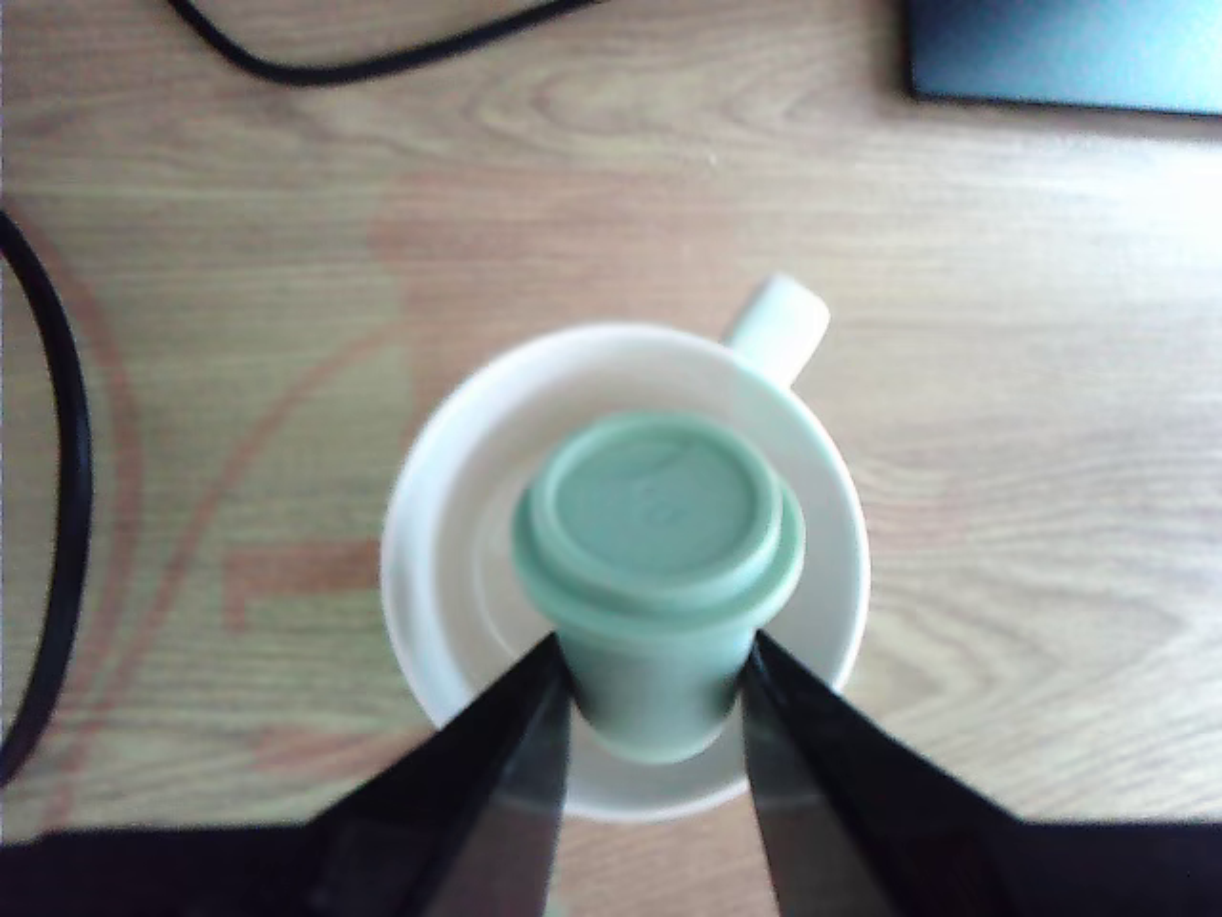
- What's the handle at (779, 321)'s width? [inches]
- Approximately 0.6 in.
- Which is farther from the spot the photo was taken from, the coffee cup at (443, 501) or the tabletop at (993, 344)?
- The tabletop is the farther one.
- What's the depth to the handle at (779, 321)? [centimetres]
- Around 16.7 cm.
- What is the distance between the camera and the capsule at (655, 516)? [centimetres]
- It's roughly 8.9 cm from the lens.
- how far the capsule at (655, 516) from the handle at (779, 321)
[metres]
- About 0.089 m, straight-line.
